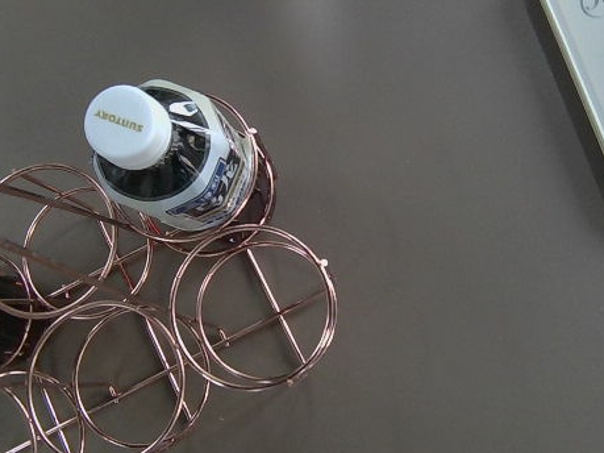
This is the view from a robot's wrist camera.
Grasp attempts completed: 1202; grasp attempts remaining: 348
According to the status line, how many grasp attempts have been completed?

1202 grasp attempts

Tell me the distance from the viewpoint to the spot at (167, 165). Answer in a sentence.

In this image, the depth of the spot at (167, 165) is roughly 25.8 cm.

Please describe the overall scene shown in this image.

A copper-coloured wire rack made of circular holders rests on a plain grey surface, with a white-capped bottle standing in one of the rings. Several of the other rings are empty, and a dark object is partly visible at the left edge. The corner of a pale, flat object appears at the upper right.

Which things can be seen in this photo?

A white-capped bottle, a copper-coloured wire rack, part of a dark object at the left edge and part of a pale, flat object are visible on a grey surface.

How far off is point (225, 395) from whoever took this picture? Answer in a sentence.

From where the picture was taken, point (225, 395) is about 42.2 cm away.

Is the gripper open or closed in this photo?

The gripper is not visible in this photo, so its state cannot be determined.

